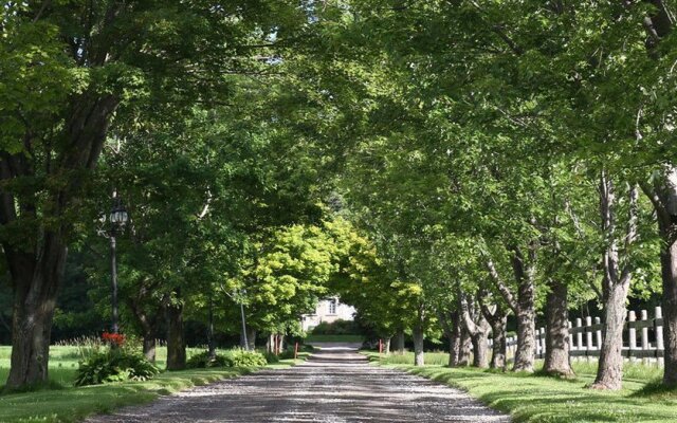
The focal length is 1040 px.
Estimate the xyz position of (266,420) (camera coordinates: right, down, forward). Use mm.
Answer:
(-1105, 3185, 15922)

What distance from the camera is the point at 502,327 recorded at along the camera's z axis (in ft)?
132

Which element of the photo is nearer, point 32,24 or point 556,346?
point 32,24

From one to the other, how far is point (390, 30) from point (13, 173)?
477 inches

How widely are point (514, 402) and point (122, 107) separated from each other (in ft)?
40.6

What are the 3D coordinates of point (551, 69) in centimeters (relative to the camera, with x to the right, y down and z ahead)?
(294, -196, 1441)

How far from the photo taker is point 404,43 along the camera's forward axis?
16234mm

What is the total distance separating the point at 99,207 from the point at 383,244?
21.9 m

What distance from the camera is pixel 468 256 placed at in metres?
30.3

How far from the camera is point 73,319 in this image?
48.6 metres

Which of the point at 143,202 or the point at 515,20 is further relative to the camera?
the point at 143,202

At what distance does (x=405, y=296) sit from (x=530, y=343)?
24.4 metres

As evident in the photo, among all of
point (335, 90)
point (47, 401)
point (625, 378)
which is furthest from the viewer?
point (625, 378)

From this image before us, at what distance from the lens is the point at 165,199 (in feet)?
81.2

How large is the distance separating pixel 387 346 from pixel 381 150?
5065 centimetres

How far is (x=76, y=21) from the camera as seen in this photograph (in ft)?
71.7

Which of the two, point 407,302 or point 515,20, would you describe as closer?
point 515,20

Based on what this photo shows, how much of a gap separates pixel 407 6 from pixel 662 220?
19.1 feet

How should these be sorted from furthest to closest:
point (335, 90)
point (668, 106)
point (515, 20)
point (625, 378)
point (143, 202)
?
1. point (143, 202)
2. point (625, 378)
3. point (335, 90)
4. point (515, 20)
5. point (668, 106)

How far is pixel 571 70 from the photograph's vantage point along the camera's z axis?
14.6 m

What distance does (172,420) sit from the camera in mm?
16188

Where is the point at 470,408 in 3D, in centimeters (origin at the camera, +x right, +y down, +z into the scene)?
(239, 358, 1895)

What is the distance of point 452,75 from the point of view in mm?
17203
